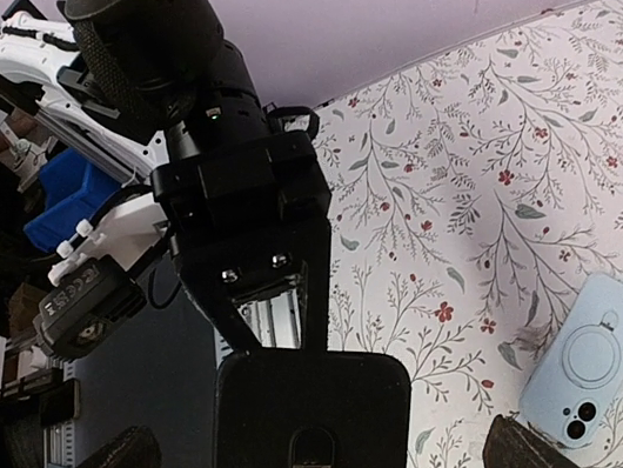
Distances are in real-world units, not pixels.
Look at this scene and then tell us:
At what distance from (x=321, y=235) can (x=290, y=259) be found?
0.016m

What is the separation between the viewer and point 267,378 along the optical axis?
139 mm

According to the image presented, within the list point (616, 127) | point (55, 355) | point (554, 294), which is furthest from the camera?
point (616, 127)

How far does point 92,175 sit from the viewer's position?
633mm

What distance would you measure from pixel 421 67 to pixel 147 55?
46.7 centimetres

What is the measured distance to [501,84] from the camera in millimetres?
453

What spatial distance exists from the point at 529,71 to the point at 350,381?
485mm

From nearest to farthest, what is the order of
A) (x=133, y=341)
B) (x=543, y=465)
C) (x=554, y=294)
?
(x=543, y=465), (x=554, y=294), (x=133, y=341)

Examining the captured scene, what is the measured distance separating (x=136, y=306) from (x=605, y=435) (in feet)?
1.206

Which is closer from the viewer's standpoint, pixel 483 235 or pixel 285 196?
pixel 285 196

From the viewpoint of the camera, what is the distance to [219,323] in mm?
151

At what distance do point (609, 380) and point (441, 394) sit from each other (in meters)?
0.156

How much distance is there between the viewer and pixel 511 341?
1.070 feet

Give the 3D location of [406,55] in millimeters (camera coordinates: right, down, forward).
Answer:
(152, -288, 592)

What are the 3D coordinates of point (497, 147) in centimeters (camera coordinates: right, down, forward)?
(21.2, -10.0, 41.8)

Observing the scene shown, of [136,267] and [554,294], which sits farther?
[554,294]

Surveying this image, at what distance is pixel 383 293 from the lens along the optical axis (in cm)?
40.7

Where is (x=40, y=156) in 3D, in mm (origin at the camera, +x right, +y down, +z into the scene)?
(-833, -242, 1026)

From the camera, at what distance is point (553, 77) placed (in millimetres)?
420

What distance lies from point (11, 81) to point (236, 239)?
364mm

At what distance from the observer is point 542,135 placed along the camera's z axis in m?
0.397

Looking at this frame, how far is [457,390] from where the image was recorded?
12.95 inches

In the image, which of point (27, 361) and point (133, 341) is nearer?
point (133, 341)
